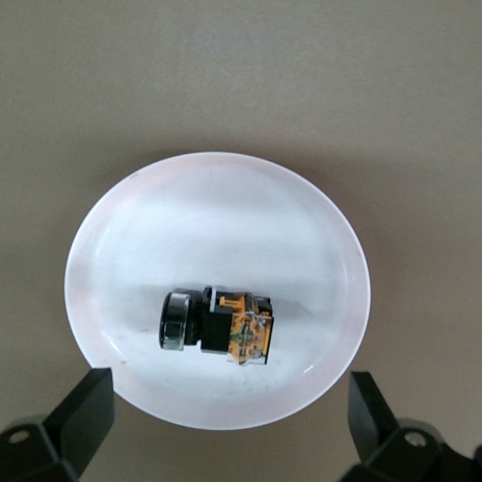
**Is the measured width of the pale pink plate at (217, 212) below 40 centimetres?
1. Yes
2. No**
1

**Moving the orange switch toward the pale pink plate at (217, 212): up or down, as seen in the picture?
1. up
2. down**
1

